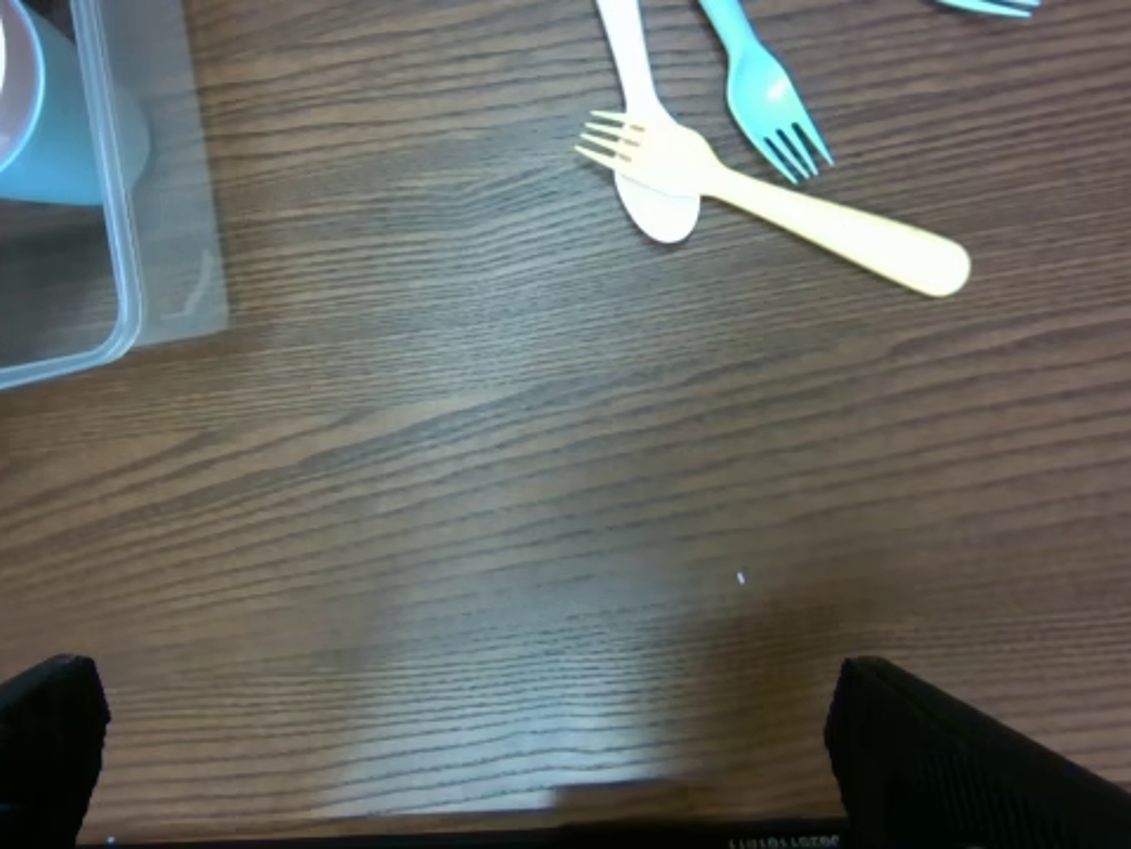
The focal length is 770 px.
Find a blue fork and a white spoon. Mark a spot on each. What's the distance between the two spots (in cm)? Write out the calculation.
Blue fork: at (769, 107), depth ≈ 29.6 cm
White spoon: at (663, 213), depth ≈ 30.4 cm
Gap across the image ≈ 5.6 cm
Depth gap = 30.4 - 29.6 = 0.8 cm
Total distance = √(gap across the image² + depth gap²) = √(5.6² + 0.8²) = 5.7 cm
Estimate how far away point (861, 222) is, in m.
0.294
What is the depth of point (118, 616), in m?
0.378
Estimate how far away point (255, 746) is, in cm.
37.3
